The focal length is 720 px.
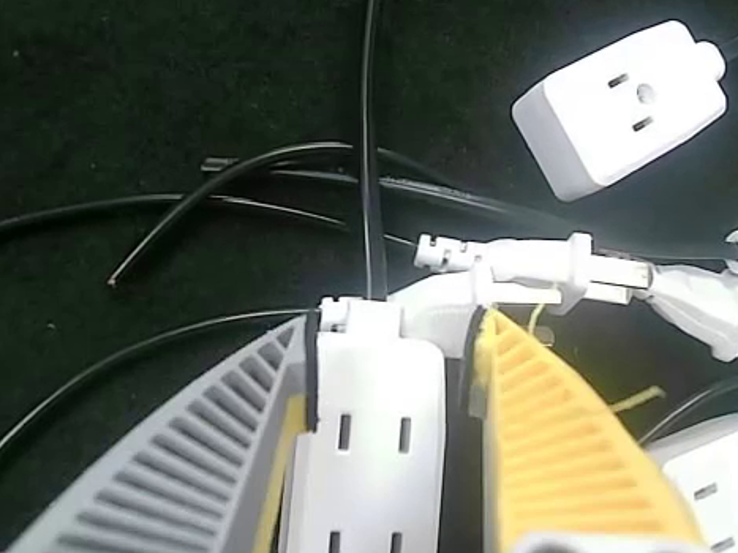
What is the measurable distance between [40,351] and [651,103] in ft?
0.486

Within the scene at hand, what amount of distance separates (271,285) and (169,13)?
2.68 inches

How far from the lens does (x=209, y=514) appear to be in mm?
86

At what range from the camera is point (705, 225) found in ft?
0.627

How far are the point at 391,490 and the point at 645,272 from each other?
75 millimetres

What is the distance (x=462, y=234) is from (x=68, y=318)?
8.9cm

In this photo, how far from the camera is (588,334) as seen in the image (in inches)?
6.98

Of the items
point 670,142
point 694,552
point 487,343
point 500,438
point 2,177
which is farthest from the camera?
point 670,142

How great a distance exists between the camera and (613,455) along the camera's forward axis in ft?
0.326

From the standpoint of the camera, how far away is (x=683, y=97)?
0.571 ft

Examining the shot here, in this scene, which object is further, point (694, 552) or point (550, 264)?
point (550, 264)

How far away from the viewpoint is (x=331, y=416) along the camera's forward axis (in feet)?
0.449

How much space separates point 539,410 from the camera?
4.36 inches

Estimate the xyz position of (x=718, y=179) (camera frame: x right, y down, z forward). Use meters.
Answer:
(0.096, -0.027, 0.195)

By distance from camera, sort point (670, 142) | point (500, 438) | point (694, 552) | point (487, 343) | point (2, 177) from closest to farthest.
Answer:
point (694, 552)
point (500, 438)
point (487, 343)
point (2, 177)
point (670, 142)

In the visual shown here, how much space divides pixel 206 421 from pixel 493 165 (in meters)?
0.106

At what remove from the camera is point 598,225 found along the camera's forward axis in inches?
7.22

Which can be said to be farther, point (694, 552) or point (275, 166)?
point (275, 166)

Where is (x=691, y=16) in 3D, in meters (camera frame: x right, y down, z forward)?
(0.093, -0.075, 0.203)

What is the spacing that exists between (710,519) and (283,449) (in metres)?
0.099

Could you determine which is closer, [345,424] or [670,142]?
[345,424]

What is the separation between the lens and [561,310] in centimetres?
15.7

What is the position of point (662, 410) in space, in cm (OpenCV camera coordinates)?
(7.2, 3.3, 17.8)
